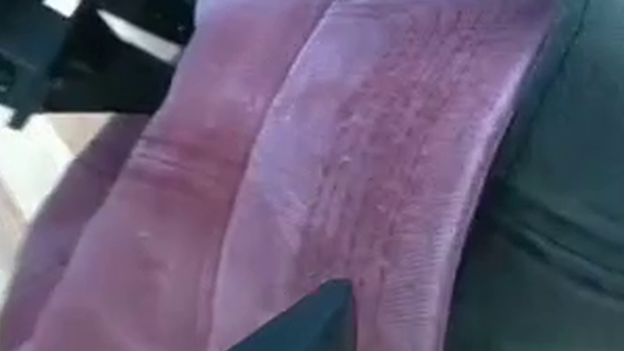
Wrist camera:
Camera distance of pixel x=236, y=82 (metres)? 0.164 m.
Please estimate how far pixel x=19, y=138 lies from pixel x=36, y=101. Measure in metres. 0.174 m.
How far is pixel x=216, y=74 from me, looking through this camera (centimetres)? 16.9 cm.
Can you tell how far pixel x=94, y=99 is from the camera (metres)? 0.272 m.
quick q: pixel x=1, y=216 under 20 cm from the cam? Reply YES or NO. NO.
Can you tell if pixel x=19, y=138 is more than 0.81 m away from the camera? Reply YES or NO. NO.
